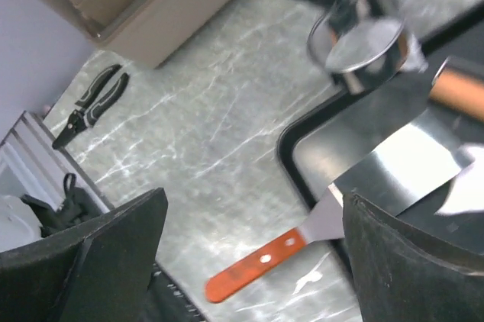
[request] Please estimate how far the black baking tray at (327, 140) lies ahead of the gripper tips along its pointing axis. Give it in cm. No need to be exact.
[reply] Around 19cm forward.
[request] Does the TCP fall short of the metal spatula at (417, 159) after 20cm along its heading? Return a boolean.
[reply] False
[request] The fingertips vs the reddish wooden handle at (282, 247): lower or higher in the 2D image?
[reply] In the 2D image, the fingertips appear higher than the reddish wooden handle at (282, 247).
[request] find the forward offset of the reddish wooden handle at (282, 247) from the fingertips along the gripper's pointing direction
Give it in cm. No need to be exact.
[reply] 7cm or so.
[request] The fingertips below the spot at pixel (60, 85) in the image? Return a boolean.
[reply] True.
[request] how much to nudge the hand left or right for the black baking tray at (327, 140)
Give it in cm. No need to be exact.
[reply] Looks like 8cm to the right.
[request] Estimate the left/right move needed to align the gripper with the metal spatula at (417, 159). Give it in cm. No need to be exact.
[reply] Roughly 17cm to the right for the metal spatula at (417, 159).
